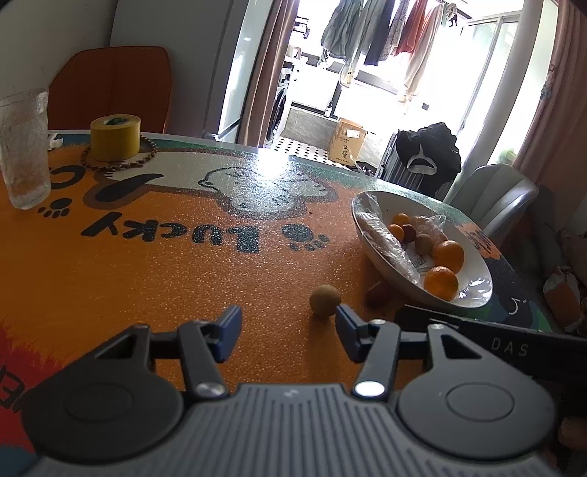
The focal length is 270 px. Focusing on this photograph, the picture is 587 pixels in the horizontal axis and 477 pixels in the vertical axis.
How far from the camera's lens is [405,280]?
0.220 metres

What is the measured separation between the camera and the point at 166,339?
90mm

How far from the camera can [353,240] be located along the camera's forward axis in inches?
12.39

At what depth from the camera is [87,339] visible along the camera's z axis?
13.8 cm

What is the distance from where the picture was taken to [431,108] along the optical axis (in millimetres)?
2064

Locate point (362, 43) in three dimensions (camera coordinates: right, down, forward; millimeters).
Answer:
(590, -1622, 1696)

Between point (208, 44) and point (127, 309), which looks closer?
point (127, 309)

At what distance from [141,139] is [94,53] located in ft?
2.109

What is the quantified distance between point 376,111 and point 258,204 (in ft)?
9.224

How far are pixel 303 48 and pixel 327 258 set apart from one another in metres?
2.866

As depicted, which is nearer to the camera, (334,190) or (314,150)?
(334,190)

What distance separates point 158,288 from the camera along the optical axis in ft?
0.623

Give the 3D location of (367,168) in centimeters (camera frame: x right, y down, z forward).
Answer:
(79.3, -78.1, 263.7)

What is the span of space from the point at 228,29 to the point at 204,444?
952mm

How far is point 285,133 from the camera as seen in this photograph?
9.181ft

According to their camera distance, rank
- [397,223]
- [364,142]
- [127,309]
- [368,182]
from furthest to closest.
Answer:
[364,142], [368,182], [397,223], [127,309]

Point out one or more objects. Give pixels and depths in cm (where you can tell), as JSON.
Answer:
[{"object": "dark red fruit", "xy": [378, 294], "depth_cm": 22.8}, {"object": "clear textured glass", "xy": [25, 148]}, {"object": "small round tan fruit", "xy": [325, 300], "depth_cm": 20.6}, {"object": "yellow tape roll", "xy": [115, 136], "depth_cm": 29.3}, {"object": "orange printed tablecloth", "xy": [146, 278], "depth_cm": 19.3}]

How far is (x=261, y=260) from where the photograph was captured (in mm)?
247
